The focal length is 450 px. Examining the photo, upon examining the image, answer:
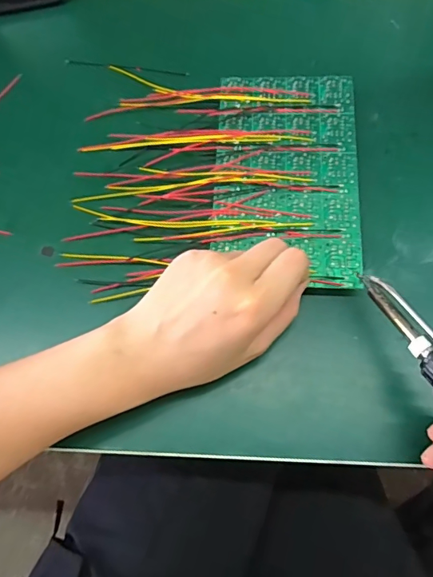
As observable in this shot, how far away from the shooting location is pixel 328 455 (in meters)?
0.279

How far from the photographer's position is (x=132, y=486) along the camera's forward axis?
0.372 m

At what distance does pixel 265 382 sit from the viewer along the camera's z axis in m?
0.290

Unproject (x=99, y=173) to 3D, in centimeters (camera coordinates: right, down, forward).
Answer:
(-8.9, -8.9, 34.9)

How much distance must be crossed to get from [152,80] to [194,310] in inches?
8.91

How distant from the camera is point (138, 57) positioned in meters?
0.384

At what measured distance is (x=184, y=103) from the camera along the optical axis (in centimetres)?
35.3

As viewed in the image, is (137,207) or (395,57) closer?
(137,207)

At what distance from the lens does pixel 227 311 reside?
0.238 metres

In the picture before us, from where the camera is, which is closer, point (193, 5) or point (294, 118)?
point (294, 118)

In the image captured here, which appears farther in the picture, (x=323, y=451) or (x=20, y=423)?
(x=323, y=451)

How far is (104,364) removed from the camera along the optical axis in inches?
9.97

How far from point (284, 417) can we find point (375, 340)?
0.088 meters

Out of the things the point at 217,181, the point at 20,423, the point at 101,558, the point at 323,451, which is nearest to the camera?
the point at 20,423

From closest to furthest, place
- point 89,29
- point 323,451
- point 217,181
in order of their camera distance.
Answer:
point 323,451 < point 217,181 < point 89,29

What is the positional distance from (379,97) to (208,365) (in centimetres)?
26.3

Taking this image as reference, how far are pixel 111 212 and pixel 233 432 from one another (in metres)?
0.178

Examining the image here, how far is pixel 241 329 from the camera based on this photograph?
0.241m

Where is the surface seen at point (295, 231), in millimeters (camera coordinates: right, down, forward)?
(55, -40, 310)

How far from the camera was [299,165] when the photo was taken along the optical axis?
32.6 cm

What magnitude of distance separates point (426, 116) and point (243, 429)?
0.914ft

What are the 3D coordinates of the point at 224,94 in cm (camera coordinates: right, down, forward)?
(0.6, -15.3, 35.2)

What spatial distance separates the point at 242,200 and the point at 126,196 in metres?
0.088
